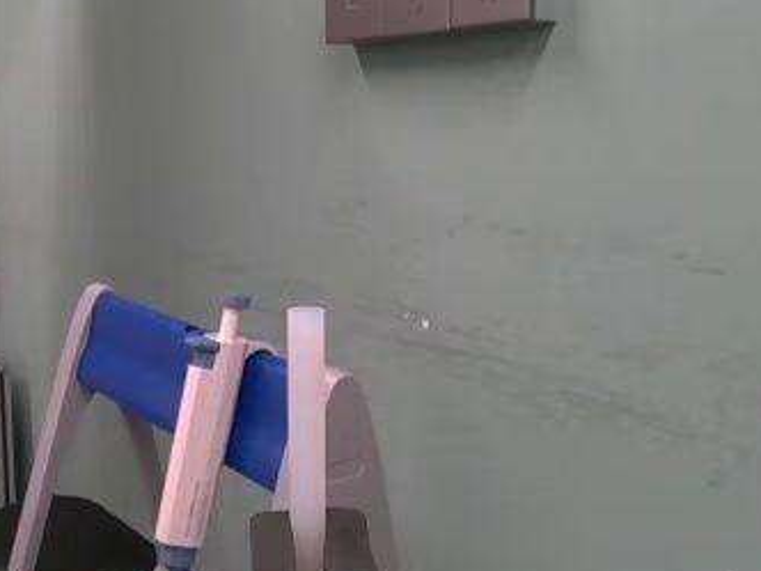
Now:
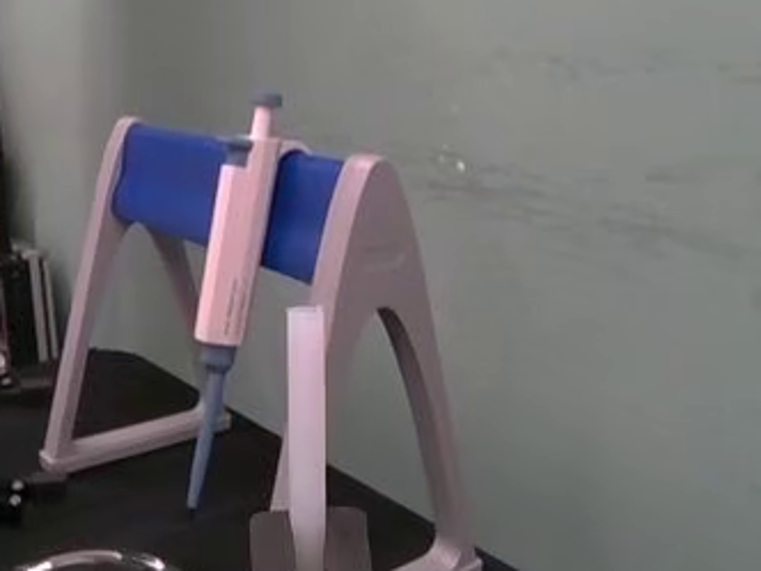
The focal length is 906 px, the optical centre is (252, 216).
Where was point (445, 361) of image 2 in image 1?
[406, 516]
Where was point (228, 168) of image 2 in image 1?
[194, 369]
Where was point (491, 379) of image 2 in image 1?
[452, 539]
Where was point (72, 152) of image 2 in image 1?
[39, 269]
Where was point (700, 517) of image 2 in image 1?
out of view
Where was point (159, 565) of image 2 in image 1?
out of view
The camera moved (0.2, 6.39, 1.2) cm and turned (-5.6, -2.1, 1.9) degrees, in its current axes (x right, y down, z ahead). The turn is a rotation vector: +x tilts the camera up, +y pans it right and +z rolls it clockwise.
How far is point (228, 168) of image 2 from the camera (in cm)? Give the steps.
In image 1: (194, 369)
Lens distortion: small
Without the rotation = (194, 369) rotated by (5.6, 2.1, -1.9) degrees = (231, 280)
Disparity in y = 280 − 168 = 112 px
Pixels from centre = 280 − 216 = 64 px
Depth = (focal length × move down − pixels from centre × move ahead) ÷ disparity = (906 × 6.39 − 64 × 1.2) ÷ 112 = (5789.34 − 76.8) ÷ 112 = 5712.54 ÷ 112 = 51.0 cm
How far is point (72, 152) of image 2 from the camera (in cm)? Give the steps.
In image 1: (39, 269)
Lens distortion: small
Without the rotation = (39, 269) rotated by (5.6, 2.1, -1.9) degrees = (74, 187)
Disparity in y = 187 − 152 = 35 px
Pixels from centre = 187 − 216 = -29 px
Depth = (focal length × move down − pixels from centre × move ahead) ÷ disparity = (906 × 6.39 − (-29) × 1.2) ÷ 35 = (5789.34 − (-34.8)) ÷ 35 = 5824.14 ÷ 35 = 166.4 cm
